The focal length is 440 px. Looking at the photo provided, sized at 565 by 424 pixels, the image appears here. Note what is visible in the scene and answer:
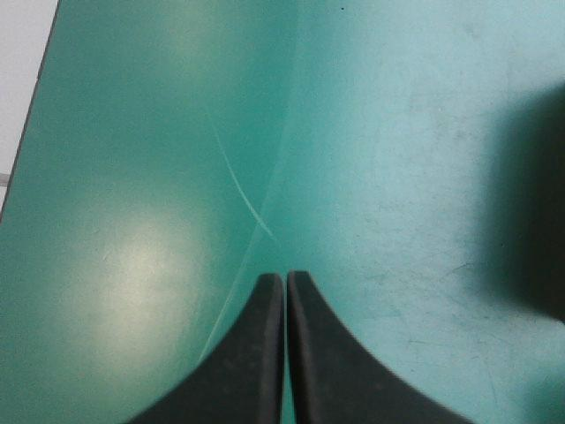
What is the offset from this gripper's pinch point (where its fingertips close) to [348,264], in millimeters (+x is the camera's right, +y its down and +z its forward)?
(47, 20, 185)

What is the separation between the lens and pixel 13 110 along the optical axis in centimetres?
34.2

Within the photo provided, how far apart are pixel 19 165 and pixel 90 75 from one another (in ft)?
0.28

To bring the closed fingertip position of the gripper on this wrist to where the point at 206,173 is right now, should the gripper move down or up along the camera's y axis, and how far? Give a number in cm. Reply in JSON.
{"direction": "up", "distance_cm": 4.4}

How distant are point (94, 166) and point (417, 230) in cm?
24.1

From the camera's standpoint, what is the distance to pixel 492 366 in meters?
0.29

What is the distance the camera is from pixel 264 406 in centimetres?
6.2

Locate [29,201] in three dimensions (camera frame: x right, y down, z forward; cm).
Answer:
(-18.7, 0.9, 33.0)

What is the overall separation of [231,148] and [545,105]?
22.4 cm

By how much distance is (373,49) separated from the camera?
0.32m

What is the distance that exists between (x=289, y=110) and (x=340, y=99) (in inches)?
1.52

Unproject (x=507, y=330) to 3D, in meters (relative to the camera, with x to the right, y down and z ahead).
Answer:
(0.150, 0.093, 0.291)

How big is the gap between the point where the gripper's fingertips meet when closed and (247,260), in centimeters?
19.4

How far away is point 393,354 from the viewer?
294 mm

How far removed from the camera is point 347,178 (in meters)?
0.31

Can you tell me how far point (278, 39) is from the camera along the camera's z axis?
332 millimetres

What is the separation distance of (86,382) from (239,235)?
0.15 m

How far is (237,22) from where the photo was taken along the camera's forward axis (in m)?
0.34

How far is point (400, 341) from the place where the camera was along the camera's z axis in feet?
0.97

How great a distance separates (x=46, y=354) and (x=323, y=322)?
0.980 ft

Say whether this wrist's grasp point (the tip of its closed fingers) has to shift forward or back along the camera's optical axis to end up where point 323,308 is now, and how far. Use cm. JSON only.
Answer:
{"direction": "back", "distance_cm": 2.6}

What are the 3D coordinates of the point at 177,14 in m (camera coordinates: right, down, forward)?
(-0.079, -0.137, 0.341)
